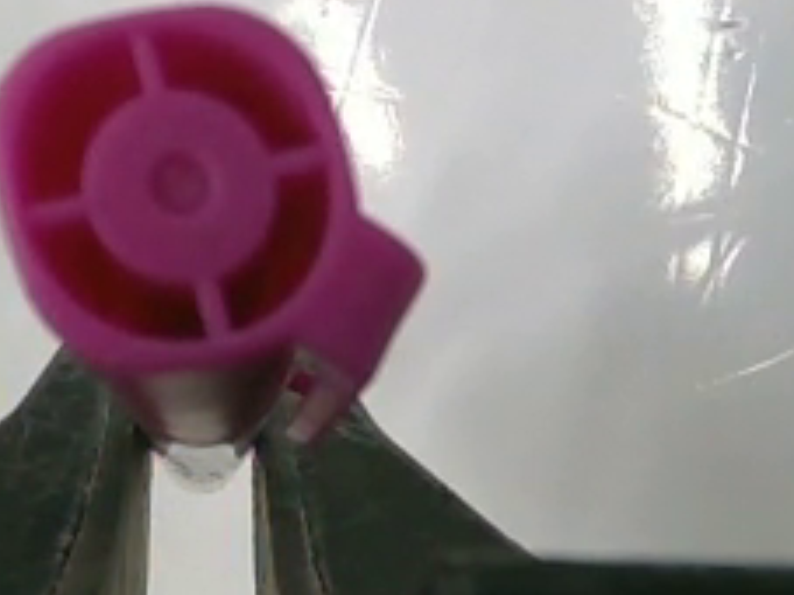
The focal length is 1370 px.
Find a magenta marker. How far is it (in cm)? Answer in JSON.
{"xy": [197, 246], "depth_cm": 6.9}
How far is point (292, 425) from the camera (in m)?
0.105
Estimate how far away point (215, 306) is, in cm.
7.0
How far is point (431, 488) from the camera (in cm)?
9.4
